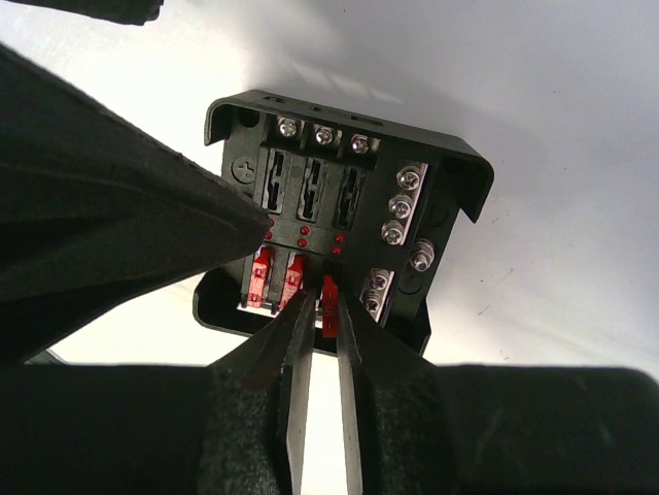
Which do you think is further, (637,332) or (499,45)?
(637,332)

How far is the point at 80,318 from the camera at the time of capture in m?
0.070

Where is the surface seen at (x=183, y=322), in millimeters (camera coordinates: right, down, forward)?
(-76, 37, 207)

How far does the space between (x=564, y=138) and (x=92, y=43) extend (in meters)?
0.176

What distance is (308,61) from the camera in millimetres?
143

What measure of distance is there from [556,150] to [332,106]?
0.085 metres

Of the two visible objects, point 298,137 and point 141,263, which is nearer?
point 141,263

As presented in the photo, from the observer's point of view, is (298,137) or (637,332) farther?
(637,332)

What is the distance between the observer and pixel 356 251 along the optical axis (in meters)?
0.146

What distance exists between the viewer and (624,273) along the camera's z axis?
0.170m

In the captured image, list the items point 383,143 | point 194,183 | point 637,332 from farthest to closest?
1. point 637,332
2. point 383,143
3. point 194,183

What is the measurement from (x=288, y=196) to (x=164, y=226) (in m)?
0.080

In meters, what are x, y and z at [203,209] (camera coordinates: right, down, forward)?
(-0.020, -0.006, 0.064)

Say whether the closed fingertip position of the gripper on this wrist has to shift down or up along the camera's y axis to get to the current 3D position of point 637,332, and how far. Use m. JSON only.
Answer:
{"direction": "down", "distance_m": 0.020}

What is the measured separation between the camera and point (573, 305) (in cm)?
18.1

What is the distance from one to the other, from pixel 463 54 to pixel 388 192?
2.13 inches

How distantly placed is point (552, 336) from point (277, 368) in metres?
0.156

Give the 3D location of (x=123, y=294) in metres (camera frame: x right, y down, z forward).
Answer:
(-0.038, 0.008, 0.073)

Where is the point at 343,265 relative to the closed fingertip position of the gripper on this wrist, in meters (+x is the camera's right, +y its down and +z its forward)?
(0.010, -0.012, 0.001)

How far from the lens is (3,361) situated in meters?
0.063

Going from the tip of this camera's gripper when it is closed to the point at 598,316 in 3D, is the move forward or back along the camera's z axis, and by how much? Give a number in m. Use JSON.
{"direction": "forward", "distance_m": 0.033}

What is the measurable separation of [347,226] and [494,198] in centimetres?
6.3

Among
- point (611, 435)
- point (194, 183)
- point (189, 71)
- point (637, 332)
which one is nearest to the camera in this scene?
point (611, 435)

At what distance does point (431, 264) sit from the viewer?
159 millimetres

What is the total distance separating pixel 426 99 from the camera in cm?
14.5

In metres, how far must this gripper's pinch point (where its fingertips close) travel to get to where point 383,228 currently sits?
0.035

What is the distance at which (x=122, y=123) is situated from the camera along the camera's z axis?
0.049m
